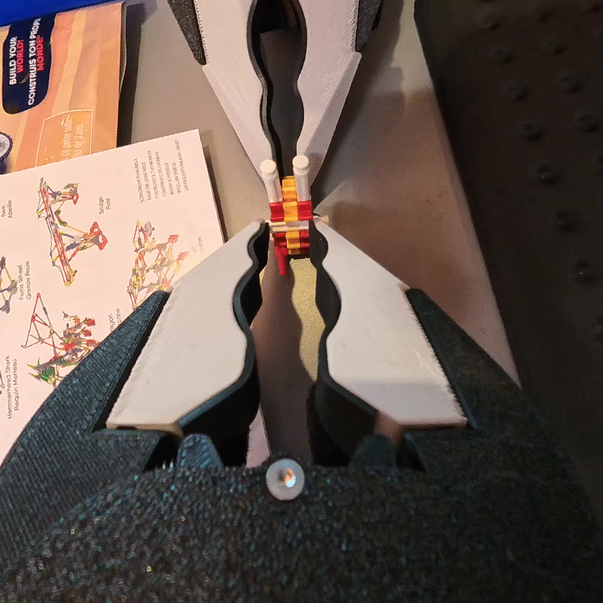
Camera distance of the grey tabletop @ (380,160)? Reply in plain English.
Answer:
That's 17.0 centimeters.
Distance of the point at (223,301) from the lens? Reply in plain English.
Answer:
Around 9.1 centimeters.
In this picture, how far from the camera is the point at (388,374)? Reply in plain English.
Answer:
The point at (388,374) sits about 7.5 centimeters away.
Can you tell how far the point at (466,347) is from the camera? Reply in plain English.
Answer:
Around 8.1 centimeters.
